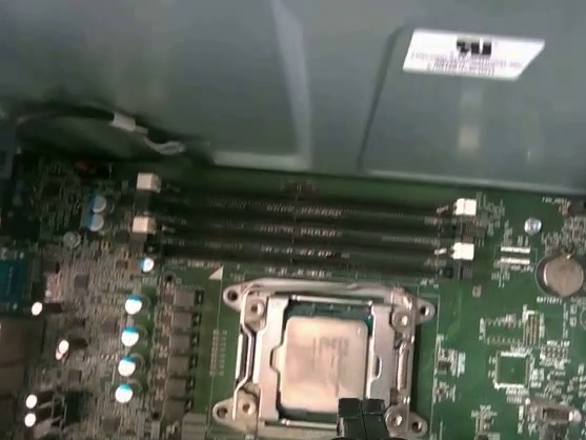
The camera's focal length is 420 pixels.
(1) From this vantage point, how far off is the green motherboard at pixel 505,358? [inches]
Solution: ~8 inches
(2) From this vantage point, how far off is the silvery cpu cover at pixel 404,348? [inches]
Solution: ~8 inches
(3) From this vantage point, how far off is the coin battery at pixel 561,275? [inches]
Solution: ~8 inches
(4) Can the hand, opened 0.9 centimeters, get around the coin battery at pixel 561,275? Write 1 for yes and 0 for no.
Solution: 0
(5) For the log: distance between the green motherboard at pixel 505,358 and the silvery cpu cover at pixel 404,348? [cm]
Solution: ~5 centimeters
